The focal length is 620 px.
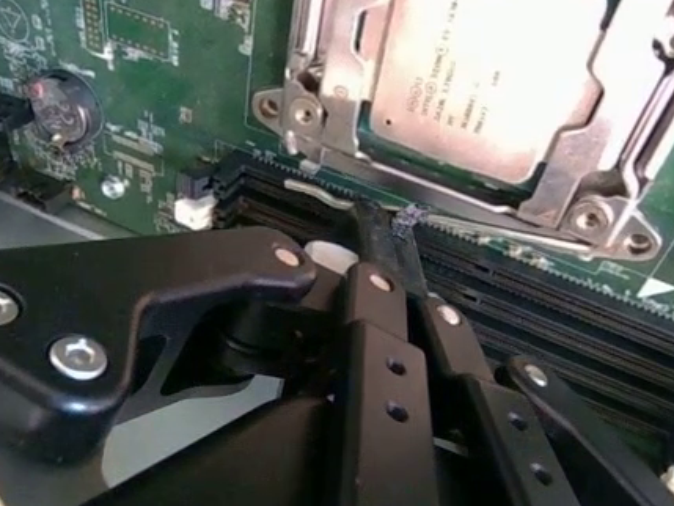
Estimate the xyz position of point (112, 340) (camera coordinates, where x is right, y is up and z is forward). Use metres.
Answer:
(-0.028, -0.011, 0.077)

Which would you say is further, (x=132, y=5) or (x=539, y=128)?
(x=132, y=5)

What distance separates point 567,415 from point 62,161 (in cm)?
17.3

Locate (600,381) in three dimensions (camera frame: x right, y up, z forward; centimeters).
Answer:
(7.0, -3.4, 16.4)

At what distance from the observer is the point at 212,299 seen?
98 millimetres

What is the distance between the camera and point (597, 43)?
0.116 meters

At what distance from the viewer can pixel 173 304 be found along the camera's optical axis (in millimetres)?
91

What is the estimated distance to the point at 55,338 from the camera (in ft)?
0.238

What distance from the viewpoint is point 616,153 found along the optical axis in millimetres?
127

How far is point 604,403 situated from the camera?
168 millimetres

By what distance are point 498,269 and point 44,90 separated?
13.8 centimetres

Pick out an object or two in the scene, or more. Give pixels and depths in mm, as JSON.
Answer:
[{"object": "cpu cover", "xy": [542, 192], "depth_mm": 135}, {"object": "slim steel locking lever", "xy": [655, 113], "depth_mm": 120}, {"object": "small square metal-topped cpu", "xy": [487, 60], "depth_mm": 125}]

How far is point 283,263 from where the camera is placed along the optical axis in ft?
0.367

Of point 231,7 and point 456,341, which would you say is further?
point 231,7

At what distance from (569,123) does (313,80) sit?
0.057m

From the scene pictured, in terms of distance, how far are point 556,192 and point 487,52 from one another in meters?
0.033

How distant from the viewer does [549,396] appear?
0.367ft

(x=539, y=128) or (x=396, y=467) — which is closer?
(x=396, y=467)
